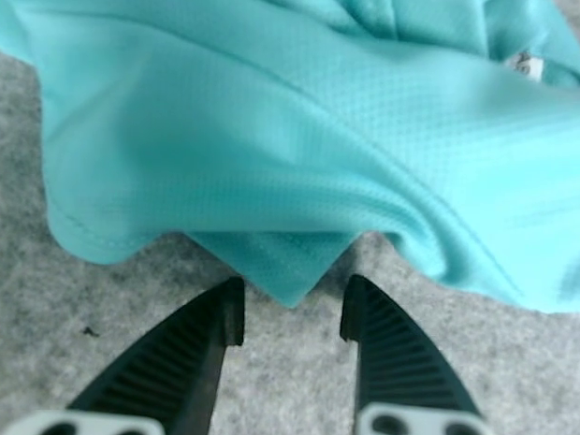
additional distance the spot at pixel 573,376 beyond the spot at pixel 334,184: 2.4 cm
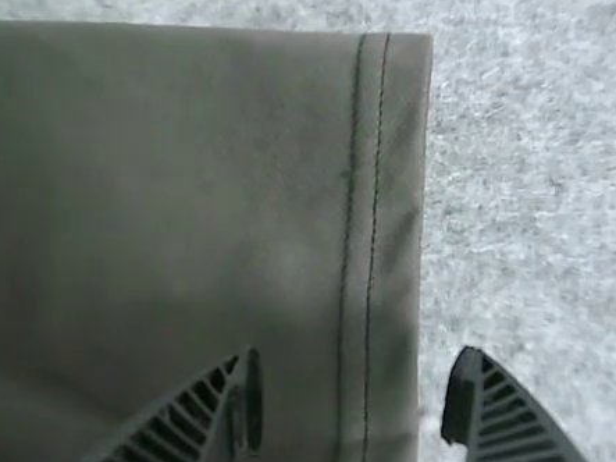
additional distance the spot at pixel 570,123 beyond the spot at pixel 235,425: 6.3 cm
